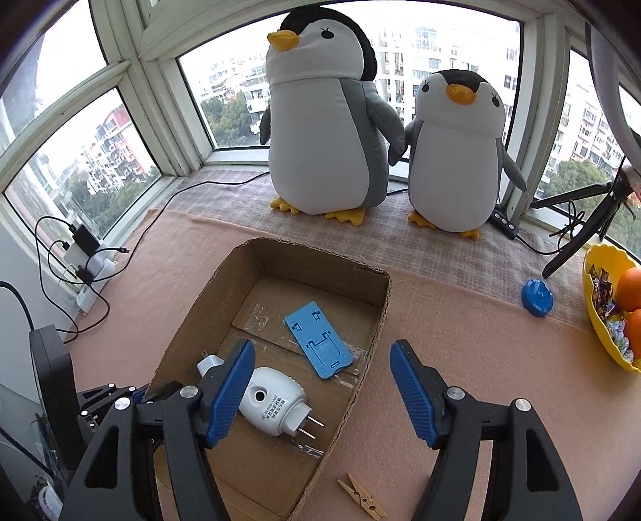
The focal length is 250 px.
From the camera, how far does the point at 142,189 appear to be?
48.0 centimetres

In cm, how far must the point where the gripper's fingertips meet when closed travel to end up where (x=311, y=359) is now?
10.6

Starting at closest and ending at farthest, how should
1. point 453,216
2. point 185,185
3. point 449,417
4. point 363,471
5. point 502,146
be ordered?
point 449,417 → point 363,471 → point 502,146 → point 453,216 → point 185,185

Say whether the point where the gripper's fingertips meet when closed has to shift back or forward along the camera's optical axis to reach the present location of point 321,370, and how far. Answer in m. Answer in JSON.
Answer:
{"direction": "forward", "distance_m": 0.091}

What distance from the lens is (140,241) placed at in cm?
41.5

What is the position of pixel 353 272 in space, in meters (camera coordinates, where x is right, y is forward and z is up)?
(0.030, 0.228, 0.006)

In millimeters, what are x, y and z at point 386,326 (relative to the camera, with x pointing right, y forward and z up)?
(66, 248, -49)

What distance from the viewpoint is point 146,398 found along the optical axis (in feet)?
0.550

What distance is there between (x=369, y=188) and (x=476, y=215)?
5.62 inches

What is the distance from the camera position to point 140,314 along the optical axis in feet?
1.009

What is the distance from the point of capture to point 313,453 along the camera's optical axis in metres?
0.183

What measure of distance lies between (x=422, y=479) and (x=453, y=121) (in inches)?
13.69

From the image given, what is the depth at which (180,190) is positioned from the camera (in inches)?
19.11

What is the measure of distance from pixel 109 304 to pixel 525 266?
68.3 centimetres

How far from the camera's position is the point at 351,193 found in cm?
30.9

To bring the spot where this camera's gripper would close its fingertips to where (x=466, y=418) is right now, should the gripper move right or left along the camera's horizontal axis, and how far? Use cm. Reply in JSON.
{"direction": "right", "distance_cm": 4.4}

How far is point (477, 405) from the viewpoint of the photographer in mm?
63

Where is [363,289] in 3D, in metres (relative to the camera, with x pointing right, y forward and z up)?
(0.041, 0.241, -0.011)

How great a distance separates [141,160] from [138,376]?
51.3cm

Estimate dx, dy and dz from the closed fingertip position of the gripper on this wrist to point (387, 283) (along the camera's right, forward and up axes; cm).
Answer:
(5.6, 8.2, 3.3)

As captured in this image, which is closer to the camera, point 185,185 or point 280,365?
point 280,365

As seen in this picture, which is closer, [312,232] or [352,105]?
[352,105]

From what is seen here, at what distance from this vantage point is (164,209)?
460mm

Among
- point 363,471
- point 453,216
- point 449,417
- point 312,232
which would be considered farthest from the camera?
point 312,232

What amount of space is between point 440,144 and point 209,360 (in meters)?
0.328

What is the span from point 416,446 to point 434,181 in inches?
11.12

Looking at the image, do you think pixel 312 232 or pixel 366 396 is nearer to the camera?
pixel 366 396
